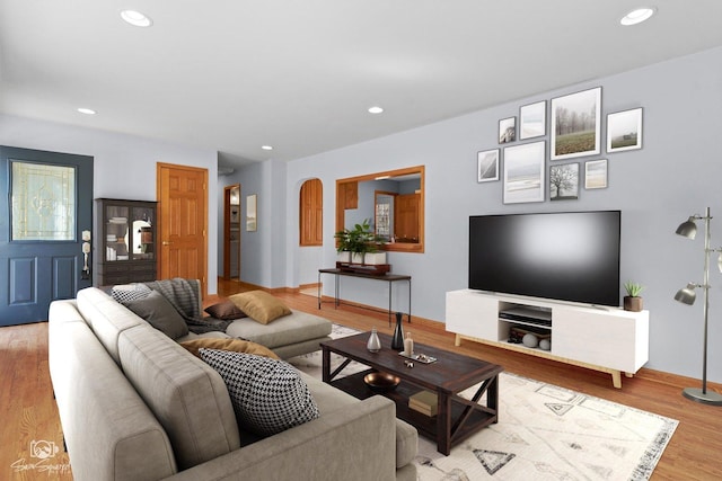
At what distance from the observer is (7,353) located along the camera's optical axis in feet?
12.1

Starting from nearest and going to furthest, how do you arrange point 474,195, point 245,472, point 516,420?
point 245,472 < point 516,420 < point 474,195

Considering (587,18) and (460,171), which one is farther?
(460,171)

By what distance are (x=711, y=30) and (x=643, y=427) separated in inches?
106

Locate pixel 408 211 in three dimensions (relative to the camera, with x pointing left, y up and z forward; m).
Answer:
(-1.09, 0.67, 8.95)

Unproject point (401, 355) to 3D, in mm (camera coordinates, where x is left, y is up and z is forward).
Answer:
(-260, -748, 2555)

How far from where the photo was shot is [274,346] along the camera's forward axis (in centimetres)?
308

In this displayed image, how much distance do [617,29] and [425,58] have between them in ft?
4.30

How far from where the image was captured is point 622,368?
298 cm

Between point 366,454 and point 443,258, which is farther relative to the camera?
point 443,258

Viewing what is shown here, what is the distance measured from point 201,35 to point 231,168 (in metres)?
5.81

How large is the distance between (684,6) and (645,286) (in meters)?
2.04

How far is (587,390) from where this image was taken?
3.00m

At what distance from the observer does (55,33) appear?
9.08ft

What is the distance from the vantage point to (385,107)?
4.33 m

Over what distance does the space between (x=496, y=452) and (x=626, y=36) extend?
2899 mm

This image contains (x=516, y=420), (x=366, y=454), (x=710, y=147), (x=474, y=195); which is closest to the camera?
(x=366, y=454)

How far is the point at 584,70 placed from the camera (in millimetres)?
3316

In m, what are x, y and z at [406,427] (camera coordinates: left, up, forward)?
(-0.18, -0.73, 1.54)

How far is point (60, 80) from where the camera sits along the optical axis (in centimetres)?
362

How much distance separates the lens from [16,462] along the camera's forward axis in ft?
6.43

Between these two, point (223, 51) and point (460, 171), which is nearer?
point (223, 51)

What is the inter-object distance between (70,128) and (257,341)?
4417 mm
